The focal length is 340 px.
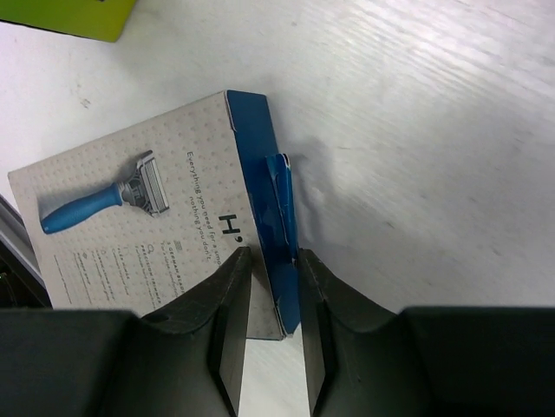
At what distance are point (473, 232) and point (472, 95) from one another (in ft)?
0.178

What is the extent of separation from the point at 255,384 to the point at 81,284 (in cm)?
17.5

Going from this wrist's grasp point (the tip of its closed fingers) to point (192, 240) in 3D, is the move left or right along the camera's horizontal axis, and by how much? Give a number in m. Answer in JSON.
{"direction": "left", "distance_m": 0.036}

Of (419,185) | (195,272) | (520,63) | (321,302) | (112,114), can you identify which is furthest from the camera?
(112,114)

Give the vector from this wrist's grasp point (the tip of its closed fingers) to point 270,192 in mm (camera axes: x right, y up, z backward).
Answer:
(0, 25, -5)

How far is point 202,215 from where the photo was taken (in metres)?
0.154

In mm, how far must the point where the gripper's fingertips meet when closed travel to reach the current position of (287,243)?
13

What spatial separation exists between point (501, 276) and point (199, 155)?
0.444ft

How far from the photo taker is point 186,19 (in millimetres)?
179

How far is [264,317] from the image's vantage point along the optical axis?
6.02 inches

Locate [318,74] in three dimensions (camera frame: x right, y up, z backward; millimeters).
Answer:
(19, 60, -153)

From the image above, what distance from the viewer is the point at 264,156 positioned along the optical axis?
15.6 cm

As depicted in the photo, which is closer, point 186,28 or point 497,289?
point 497,289

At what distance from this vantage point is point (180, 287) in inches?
6.77

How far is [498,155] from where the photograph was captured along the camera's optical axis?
12.9cm

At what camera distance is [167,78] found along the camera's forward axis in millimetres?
193

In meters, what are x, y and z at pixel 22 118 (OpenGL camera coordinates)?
(-0.200, 0.070, -0.267)

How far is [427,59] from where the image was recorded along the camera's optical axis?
0.133m

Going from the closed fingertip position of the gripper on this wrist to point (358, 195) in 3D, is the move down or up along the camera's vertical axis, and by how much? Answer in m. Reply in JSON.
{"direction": "up", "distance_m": 0.024}

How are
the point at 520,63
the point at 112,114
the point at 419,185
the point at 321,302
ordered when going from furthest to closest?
the point at 112,114
the point at 419,185
the point at 520,63
the point at 321,302

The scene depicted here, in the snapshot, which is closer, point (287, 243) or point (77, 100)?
point (287, 243)

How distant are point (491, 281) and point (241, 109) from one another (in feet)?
0.414

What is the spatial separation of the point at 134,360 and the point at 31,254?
1.165 feet

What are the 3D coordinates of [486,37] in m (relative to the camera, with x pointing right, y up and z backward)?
(0.077, 0.061, -0.123)

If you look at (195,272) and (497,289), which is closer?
(497,289)

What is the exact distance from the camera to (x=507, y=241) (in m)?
0.134

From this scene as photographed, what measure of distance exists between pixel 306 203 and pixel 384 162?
0.043m
